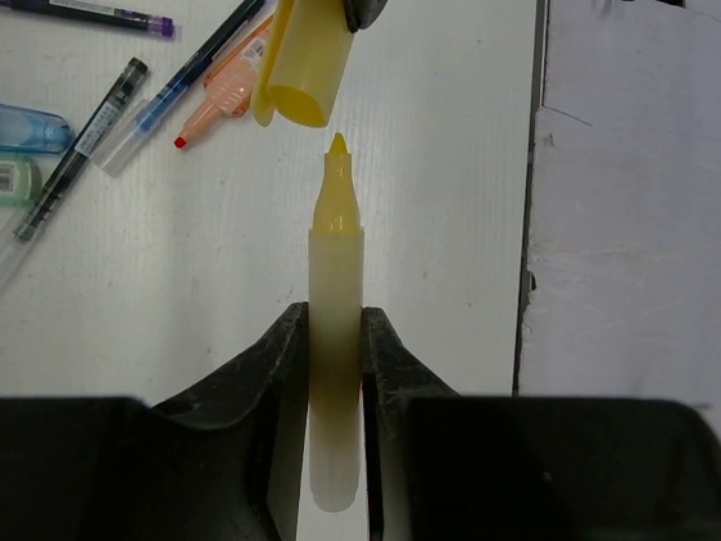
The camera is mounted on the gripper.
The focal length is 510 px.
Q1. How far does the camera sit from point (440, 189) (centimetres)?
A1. 32.2 cm

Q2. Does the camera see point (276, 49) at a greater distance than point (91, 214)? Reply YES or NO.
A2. NO

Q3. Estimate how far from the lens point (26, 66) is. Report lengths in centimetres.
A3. 25.2 cm

